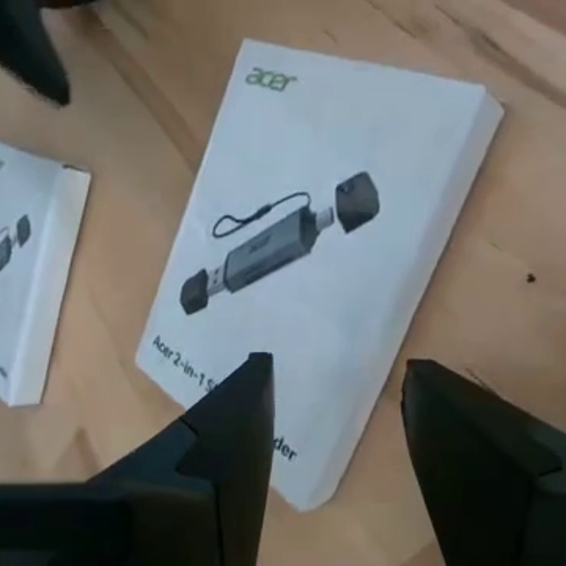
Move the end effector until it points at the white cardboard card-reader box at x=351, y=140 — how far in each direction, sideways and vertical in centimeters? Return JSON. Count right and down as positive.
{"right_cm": 0.3, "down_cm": -4.5}
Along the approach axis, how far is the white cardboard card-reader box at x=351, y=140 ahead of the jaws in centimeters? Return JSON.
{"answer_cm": 4.0}
